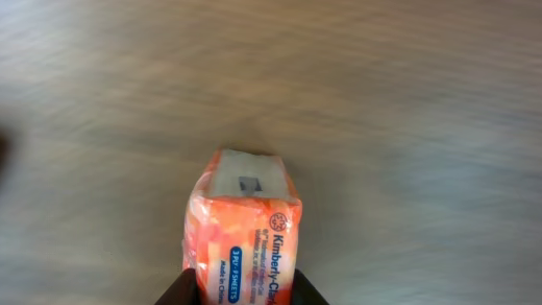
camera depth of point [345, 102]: 125 millimeters
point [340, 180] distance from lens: 131 millimeters
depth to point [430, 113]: 130 millimeters
